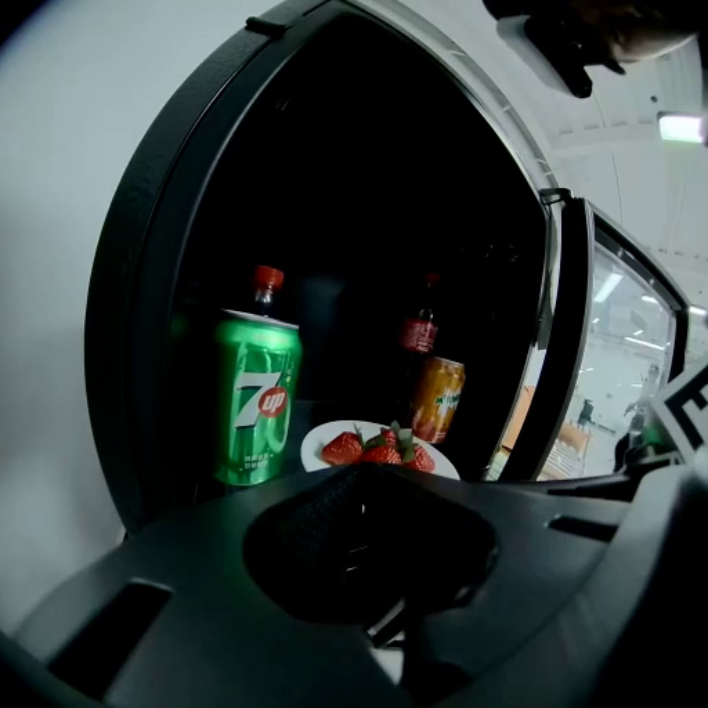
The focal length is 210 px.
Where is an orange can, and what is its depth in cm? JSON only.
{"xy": [437, 398], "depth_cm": 24.4}
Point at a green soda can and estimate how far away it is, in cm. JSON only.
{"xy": [257, 401], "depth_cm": 10.8}
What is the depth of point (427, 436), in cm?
25.1
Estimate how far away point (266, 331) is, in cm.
10.7
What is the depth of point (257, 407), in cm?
10.9
